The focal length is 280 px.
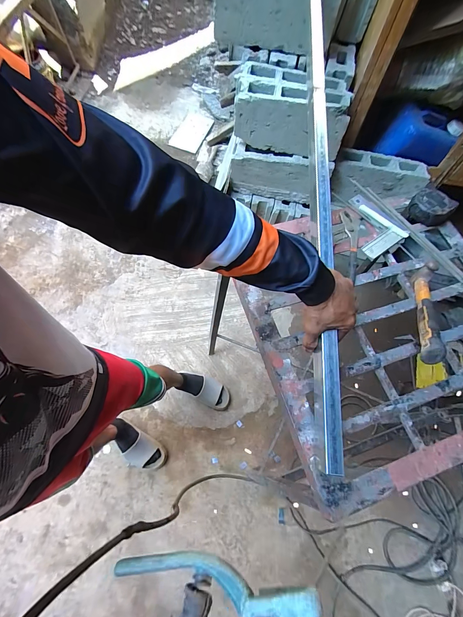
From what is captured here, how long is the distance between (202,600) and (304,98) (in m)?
1.173

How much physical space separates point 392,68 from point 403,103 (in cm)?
14.1

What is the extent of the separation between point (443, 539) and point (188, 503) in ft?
3.326

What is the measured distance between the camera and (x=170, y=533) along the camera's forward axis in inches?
42.90

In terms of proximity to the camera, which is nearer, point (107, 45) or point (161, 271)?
point (161, 271)

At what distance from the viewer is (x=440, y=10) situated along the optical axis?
2.825 ft

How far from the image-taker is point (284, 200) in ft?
4.107

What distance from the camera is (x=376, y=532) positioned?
1111mm

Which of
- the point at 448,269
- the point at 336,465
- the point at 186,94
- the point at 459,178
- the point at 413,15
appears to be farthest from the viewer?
the point at 186,94

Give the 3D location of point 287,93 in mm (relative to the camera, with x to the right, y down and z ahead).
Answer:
(186, -719, 935)

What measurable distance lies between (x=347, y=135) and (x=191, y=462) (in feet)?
4.872

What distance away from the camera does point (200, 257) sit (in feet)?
1.074

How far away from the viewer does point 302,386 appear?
48.1 cm

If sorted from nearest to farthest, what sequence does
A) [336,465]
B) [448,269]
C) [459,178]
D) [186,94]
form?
[336,465], [448,269], [459,178], [186,94]

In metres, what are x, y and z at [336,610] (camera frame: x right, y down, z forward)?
(0.382, 1.100, 1.017)

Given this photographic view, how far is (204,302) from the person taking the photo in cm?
146.5

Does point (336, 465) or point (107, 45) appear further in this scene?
point (107, 45)

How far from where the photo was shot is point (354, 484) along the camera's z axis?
0.425 meters

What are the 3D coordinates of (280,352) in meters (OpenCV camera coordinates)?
(0.089, 0.079, 0.507)

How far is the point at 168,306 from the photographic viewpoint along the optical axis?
4.760 feet

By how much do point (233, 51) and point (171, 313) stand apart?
59.53 inches

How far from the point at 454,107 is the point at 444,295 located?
98.5 centimetres

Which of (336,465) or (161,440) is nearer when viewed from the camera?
(336,465)
